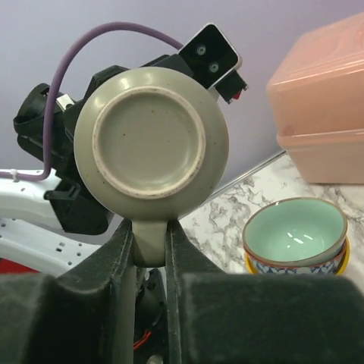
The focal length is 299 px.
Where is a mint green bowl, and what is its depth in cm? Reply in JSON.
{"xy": [293, 231], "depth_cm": 38.6}
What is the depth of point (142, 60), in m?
0.596
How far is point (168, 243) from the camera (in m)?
0.106
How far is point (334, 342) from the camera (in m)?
0.030
